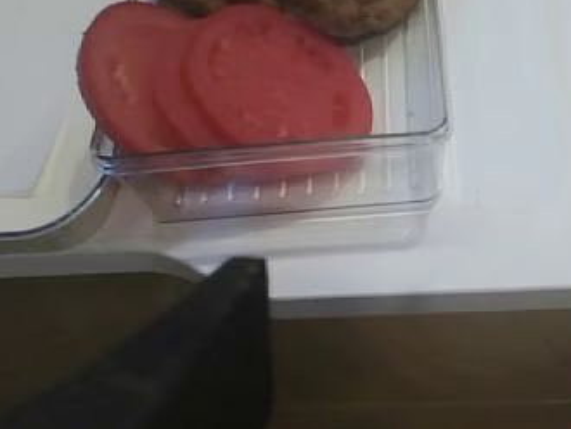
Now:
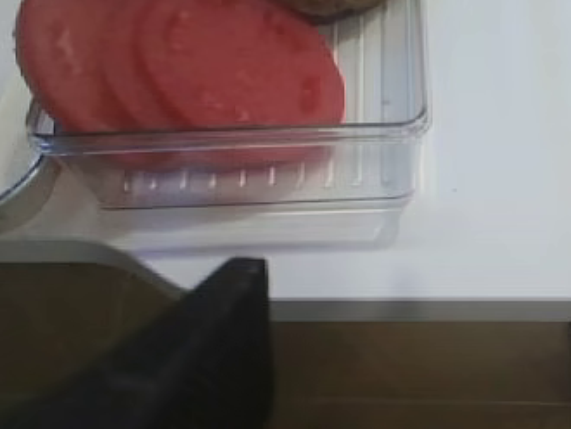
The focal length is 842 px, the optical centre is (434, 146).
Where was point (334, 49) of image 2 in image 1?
[361, 67]
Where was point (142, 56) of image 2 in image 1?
[190, 82]
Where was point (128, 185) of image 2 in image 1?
[181, 200]
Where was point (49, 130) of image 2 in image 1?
[110, 153]
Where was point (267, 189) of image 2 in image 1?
[305, 198]
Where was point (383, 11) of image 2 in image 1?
[404, 30]
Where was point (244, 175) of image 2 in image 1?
[285, 186]
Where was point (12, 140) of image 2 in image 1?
[75, 164]
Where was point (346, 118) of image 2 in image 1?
[375, 130]
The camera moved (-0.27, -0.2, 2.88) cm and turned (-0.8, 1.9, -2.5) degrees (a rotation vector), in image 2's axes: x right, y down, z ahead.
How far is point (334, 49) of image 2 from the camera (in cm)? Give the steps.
Same point in image 1: (361, 67)
Lens distortion: small
Without the rotation = (361, 67) rotated by (0.8, -1.9, 2.5) degrees = (336, 51)
Shift in x = 336 - 334 = 2 px, too small to triangulate
Depth by eye: about 36.3 cm
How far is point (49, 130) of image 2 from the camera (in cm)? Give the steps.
Same point in image 1: (110, 153)
Lens distortion: small
Without the rotation = (110, 153) rotated by (0.8, -1.9, 2.5) degrees = (78, 126)
Shift in x = 78 - 49 = 29 px
Pixels from centre = 78 - 434 = -356 px
Depth = (focal length * move right - pixels from centre * move ahead) / shift = (842 * (-0.27) - (-356) * 2.88) / 29 = (-227.34 - (-1025.28)) / 29 = 797.94 / 29 = 27.5 cm
